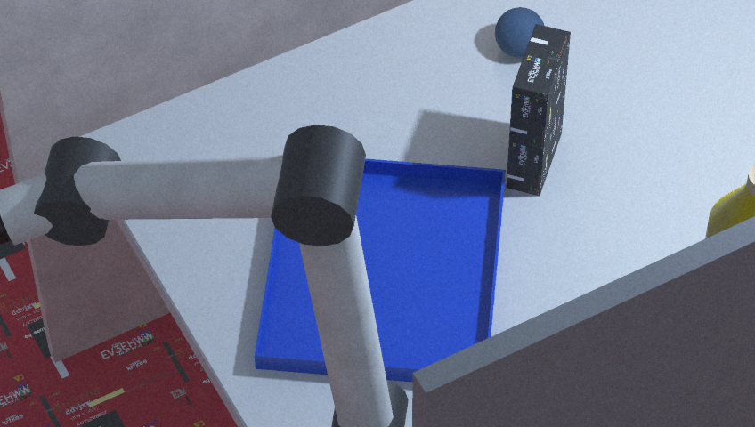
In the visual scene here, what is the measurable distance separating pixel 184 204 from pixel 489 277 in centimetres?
58.0

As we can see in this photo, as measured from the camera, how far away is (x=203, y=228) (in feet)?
8.593

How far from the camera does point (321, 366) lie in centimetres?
249.5

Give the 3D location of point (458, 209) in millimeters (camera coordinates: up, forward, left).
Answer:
(4, 2629, -86)

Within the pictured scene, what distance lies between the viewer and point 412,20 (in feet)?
9.165

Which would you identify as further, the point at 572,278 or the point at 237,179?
the point at 572,278

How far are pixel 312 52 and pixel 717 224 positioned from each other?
0.627 meters

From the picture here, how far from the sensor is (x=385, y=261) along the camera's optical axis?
2.588 metres

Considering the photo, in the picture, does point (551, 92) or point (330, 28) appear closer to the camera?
point (551, 92)

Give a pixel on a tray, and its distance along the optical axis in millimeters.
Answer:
[409,269], 2582 millimeters

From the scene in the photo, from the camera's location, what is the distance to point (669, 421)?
2.027 metres

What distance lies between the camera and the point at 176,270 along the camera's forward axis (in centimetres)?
258.6

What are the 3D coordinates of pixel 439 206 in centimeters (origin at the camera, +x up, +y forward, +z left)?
(0.7, 263.1, -6.6)

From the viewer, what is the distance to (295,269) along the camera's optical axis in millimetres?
2583

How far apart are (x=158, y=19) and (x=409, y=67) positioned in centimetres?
39.5

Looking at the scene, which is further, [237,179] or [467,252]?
[467,252]

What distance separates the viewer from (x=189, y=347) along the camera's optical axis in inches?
135.48

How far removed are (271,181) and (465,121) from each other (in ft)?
2.424
